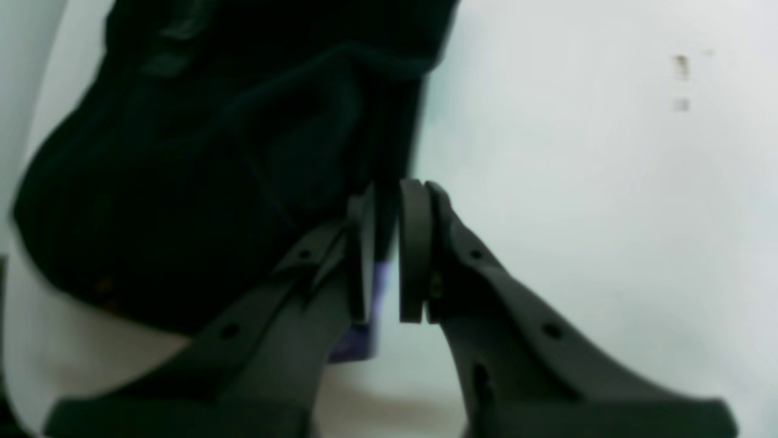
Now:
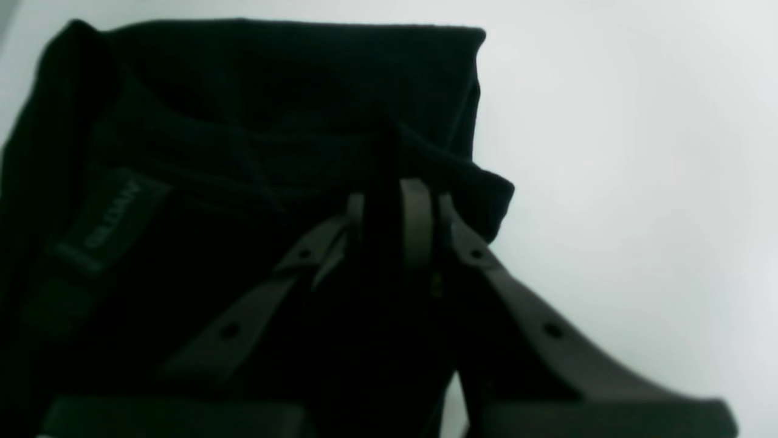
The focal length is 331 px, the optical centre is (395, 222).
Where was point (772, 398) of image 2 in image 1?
[583, 135]
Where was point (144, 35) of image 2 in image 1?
out of view
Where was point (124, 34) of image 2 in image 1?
out of view
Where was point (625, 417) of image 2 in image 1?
on the gripper
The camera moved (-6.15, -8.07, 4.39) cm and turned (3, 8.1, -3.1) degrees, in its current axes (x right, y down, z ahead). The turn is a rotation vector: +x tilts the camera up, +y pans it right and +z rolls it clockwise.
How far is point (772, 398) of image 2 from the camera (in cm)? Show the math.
Same point in image 1: (583, 135)
Lens distortion: too large to triangulate
Depth ~ 10.2 cm
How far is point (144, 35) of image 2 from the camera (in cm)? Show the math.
Same point in image 1: out of view, so can't triangulate
Depth ~ 16.8 cm
